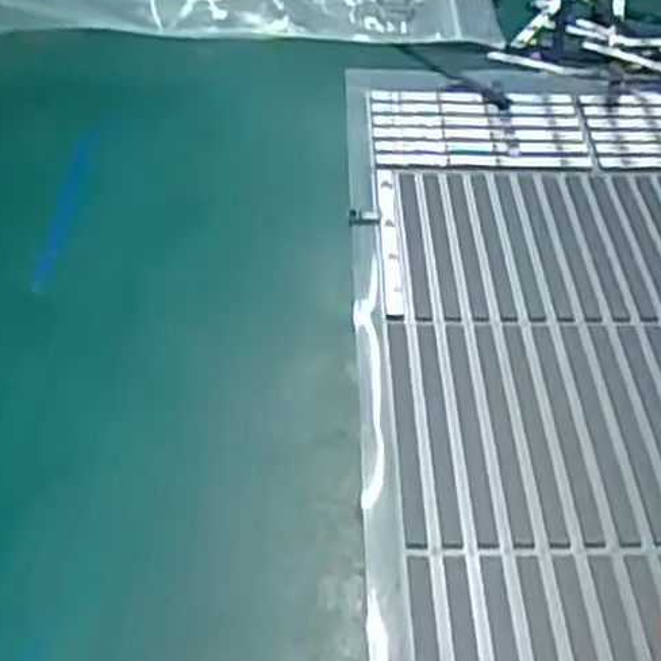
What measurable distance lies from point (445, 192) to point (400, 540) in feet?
0.380

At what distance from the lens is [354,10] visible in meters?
0.346

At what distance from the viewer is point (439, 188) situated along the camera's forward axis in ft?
0.900

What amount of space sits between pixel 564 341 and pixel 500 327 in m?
0.015

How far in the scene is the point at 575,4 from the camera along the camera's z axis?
1.195 ft

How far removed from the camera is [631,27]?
34.4 cm

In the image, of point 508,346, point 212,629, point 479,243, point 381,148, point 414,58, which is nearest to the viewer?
point 212,629

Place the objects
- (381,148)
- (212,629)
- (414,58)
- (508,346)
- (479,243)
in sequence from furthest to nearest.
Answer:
(414,58) > (381,148) > (479,243) > (508,346) > (212,629)

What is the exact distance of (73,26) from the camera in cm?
32.1

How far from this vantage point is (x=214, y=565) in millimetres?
189

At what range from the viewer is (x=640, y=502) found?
0.194m

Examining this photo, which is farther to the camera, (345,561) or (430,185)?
(430,185)

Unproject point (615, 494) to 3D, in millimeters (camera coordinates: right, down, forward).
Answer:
(55, 32, 196)

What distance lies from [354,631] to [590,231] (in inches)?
5.21

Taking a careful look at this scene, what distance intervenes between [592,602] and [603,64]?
20.6cm

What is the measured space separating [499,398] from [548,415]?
11 millimetres

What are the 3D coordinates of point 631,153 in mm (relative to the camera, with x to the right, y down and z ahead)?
(86, -50, 287)

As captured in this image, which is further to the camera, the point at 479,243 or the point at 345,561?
the point at 479,243

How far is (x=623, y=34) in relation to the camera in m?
0.339

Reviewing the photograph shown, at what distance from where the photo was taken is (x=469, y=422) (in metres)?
0.210

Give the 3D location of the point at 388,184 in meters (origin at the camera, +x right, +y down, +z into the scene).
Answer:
(0.016, -0.039, 0.273)

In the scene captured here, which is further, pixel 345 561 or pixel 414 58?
pixel 414 58

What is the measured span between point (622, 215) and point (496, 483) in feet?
0.334
